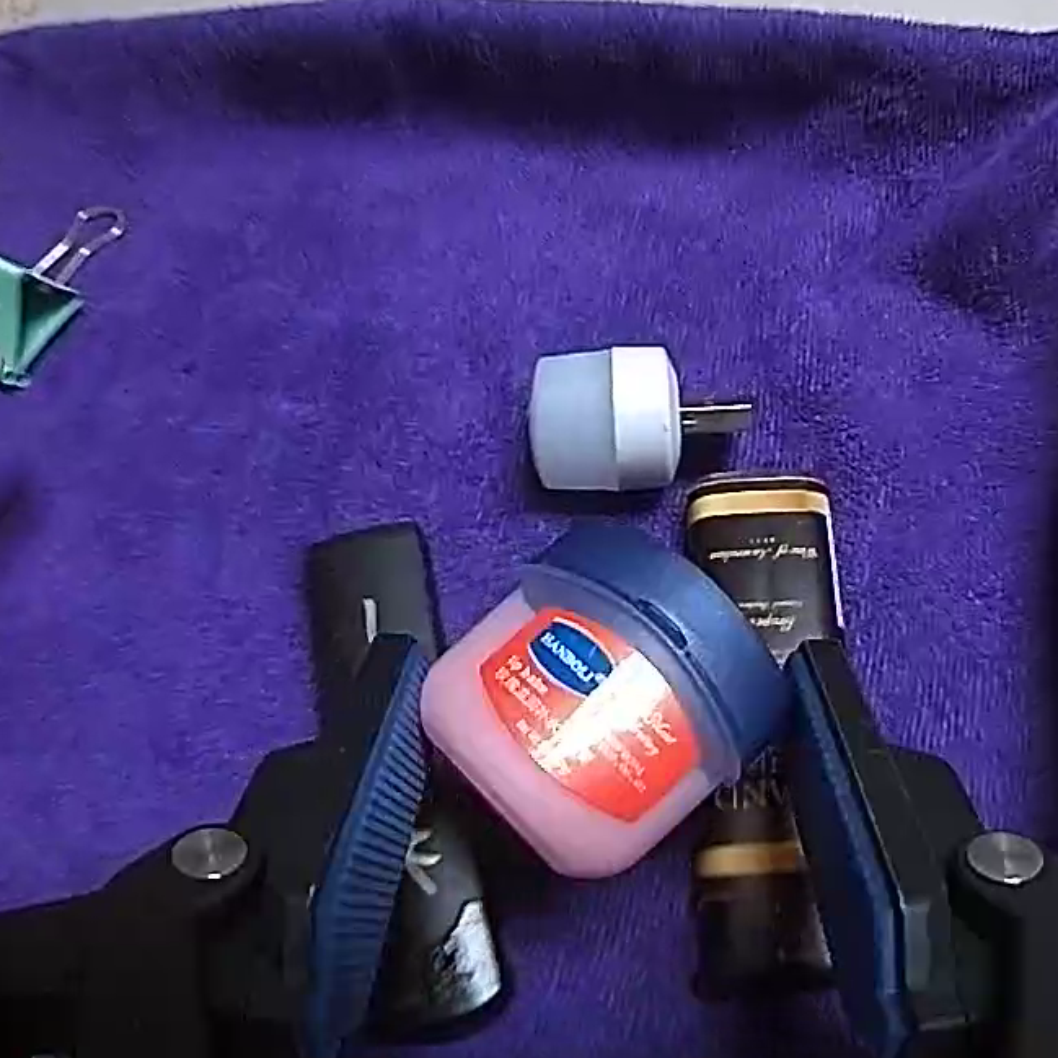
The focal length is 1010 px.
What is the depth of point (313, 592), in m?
0.16
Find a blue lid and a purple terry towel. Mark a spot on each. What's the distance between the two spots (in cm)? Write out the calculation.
Blue lid: pixel (654, 582), depth: about 11.4 cm
Purple terry towel: pixel (881, 230), depth: about 19.8 cm
Difference across the image: about 7.6 cm
Depth difference = 19.8 - 11.4 = 8.4 cm
Distance = sqrt(difference across the image^2 + depth difference^2) = sqrt(7.6^2 + 8.4^2) = 11.3 cm
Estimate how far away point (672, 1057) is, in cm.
11.7
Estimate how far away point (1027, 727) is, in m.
0.14
